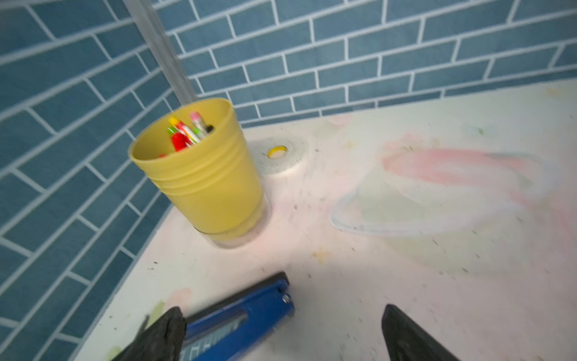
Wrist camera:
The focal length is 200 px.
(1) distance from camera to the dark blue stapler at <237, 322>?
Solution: approx. 21.0 centimetres
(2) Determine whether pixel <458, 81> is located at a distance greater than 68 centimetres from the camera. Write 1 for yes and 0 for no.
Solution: 0
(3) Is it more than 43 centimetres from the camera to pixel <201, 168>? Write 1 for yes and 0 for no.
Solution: 0
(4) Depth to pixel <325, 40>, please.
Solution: approx. 38.7 centimetres
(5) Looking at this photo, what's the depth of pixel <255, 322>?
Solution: approx. 19.5 centimetres
